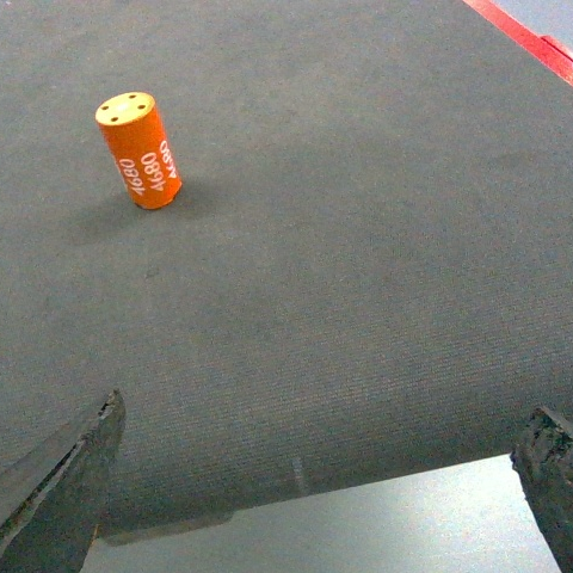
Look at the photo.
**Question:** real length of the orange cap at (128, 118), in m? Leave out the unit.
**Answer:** 0.085

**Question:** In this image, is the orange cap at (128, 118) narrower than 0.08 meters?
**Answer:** Yes

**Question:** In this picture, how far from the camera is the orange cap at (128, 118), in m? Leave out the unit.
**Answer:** 0.328

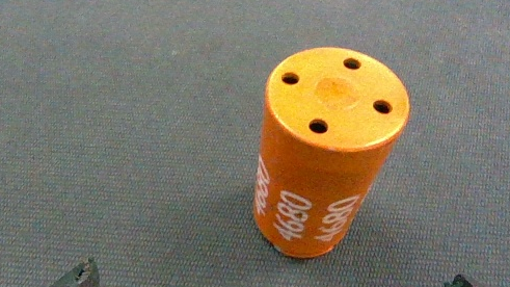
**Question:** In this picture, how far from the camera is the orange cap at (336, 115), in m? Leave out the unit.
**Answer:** 0.120

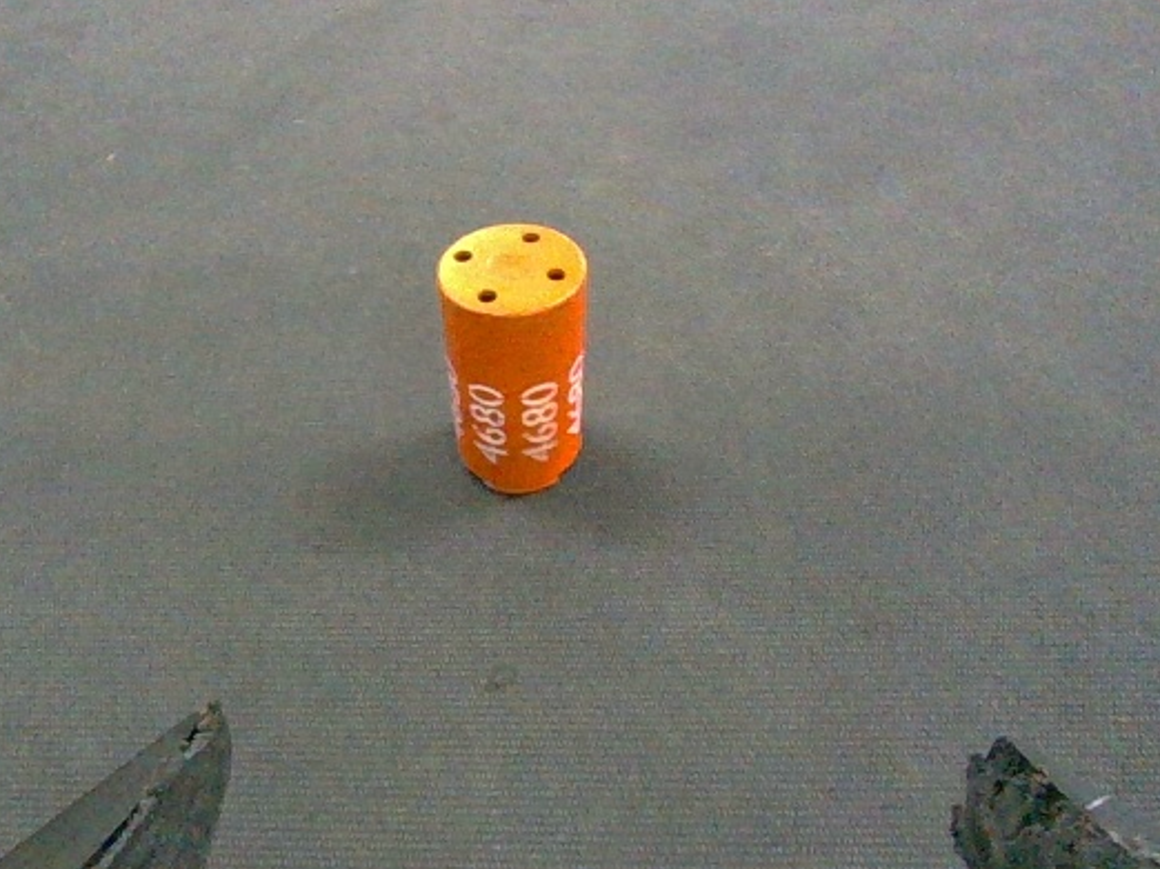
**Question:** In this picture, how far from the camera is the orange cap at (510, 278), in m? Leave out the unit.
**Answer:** 0.252

